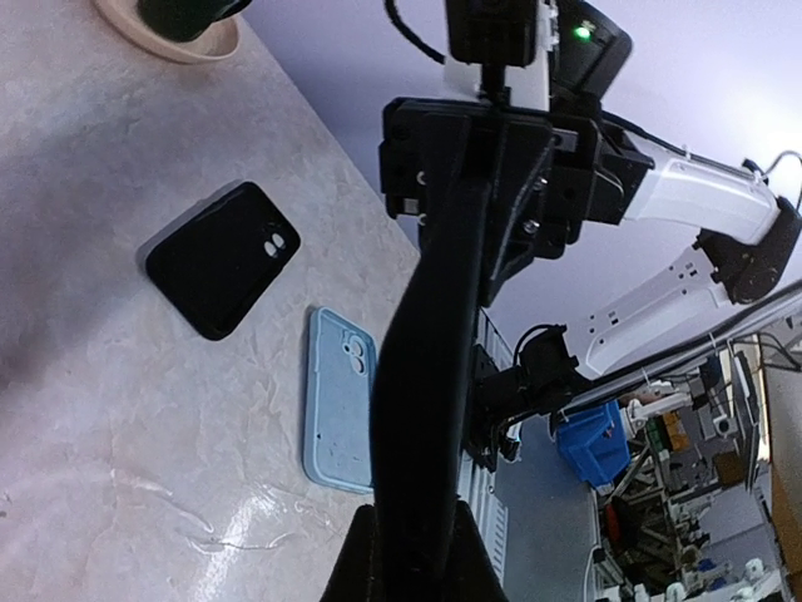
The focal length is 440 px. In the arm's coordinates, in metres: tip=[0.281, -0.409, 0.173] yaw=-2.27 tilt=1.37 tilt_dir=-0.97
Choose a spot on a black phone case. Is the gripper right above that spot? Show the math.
Black phone case: pixel (213, 266)
Going straight down, the gripper lands at: (136, 554)
Offset right in the picture ≈ -0.011 m (measured in the arm's xy plane; from this camera angle, the point appears right of the landing spot)
Offset up in the picture ≈ 0.196 m
Picture right, in the arm's axes = (cos(yaw), sin(yaw)) = (cos(-2.27), sin(-2.27)) = (-0.644, -0.765)
Picture up, in the arm's axes = (-sin(yaw), cos(yaw)) = (0.765, -0.644)
Move = offset right × picture right + offset up × picture up = -0.011 × (-0.644, -0.765) + 0.196 × (0.765, -0.644) = (0.157, -0.118) m
New position = tip + move = (0.281, -0.409) + (0.157, -0.118) = (0.438, -0.527) m
Length of the move = √(0.157² + (-0.118)²) = 0.196 m
Lined up (within 0.02 m)? 0.196 ≥ 0.02, so no
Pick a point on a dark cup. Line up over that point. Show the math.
Dark cup: pixel (177, 19)
Going straight down, the gripper lands at: (136, 554)
Offset right in the picture ≈ -0.175 m (measured in the arm's xy plane; from this camera angle, the point appears right of the landing spot)
Offset up in the picture ≈ 0.386 m
Picture right, in the arm's axes = (cos(yaw), sin(yaw)) = (cos(-2.27), sin(-2.27)) = (-0.644, -0.765)
Picture up, in the arm's axes = (-sin(yaw), cos(yaw)) = (0.765, -0.644)
Move = offset right × picture right + offset up × picture up = -0.175 × (-0.644, -0.765) + 0.386 × (0.765, -0.644) = (0.408, -0.115) m
New position = tip + move = (0.281, -0.409) + (0.408, -0.115) = (0.689, -0.524) m
Length of the move = √(0.408² + (-0.115)²) = 0.424 m
Lined up to begin with (within 0.02 m)? 0.424 ≥ 0.02, so no
